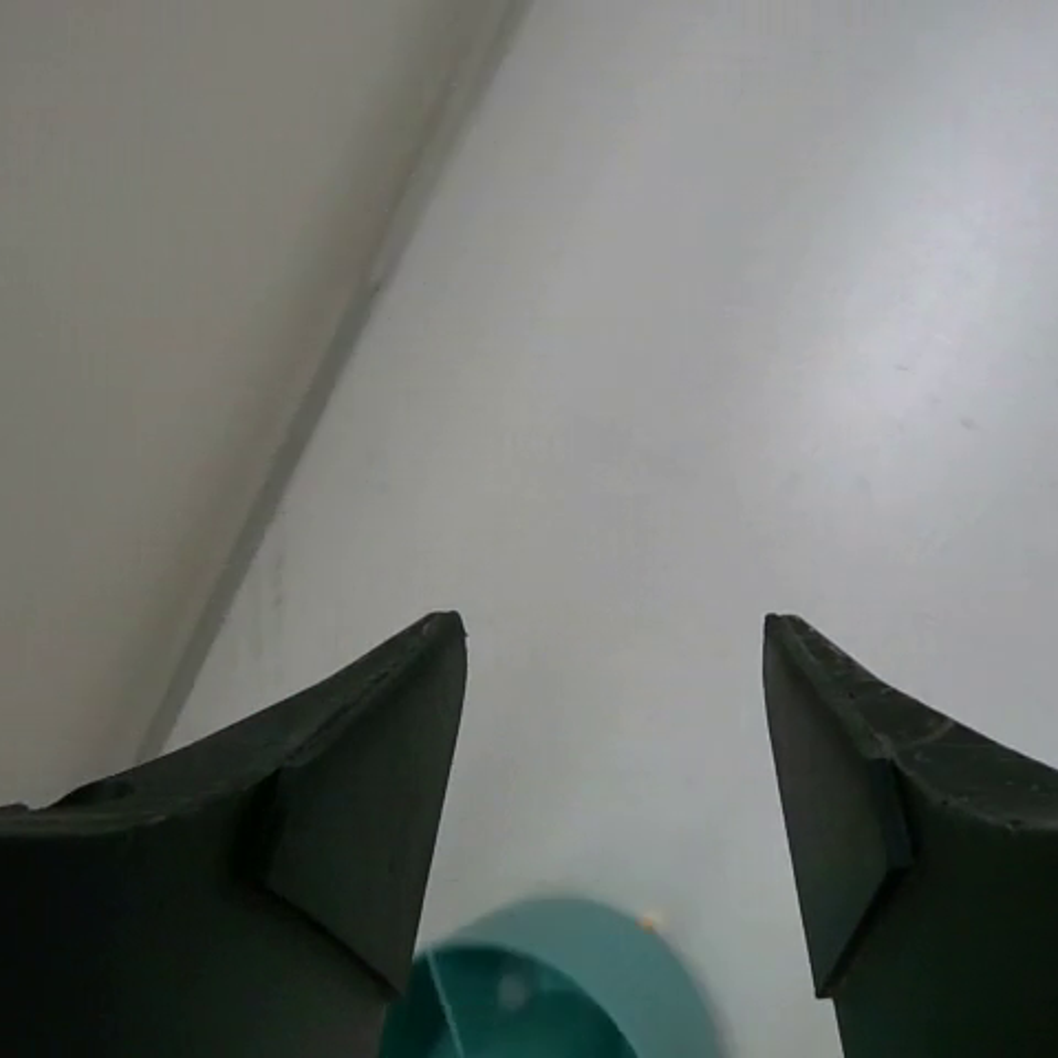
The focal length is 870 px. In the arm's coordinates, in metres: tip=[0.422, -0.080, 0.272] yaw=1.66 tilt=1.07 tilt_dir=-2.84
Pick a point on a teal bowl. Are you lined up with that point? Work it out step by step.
Teal bowl: pixel (607, 968)
Where the gripper would land, going straight down: (836, 651)
Gap right in the image ≈ -0.090 m
Gap up in the image ≈ -0.130 m
Image right, in the arm's axes = (cos(yaw), sin(yaw)) = (cos(1.66), sin(1.66)) = (-0.089, 0.996)
Image up, in the arm's axes = (-sin(yaw), cos(yaw)) = (-0.996, -0.089)
Move = gap right · image right + gap up · image up = -0.090 · (-0.089, 0.996) + (-0.130) · (-0.996, -0.089) = (0.137, -0.078) m
New position = tip + move = (0.422, -0.080) + (0.137, -0.078) = (0.559, -0.158) m
Length of the move = √(0.137² + (-0.078)²) = 0.158 m
Lined up (within 0.02 m)? 0.158 ≥ 0.02, so no
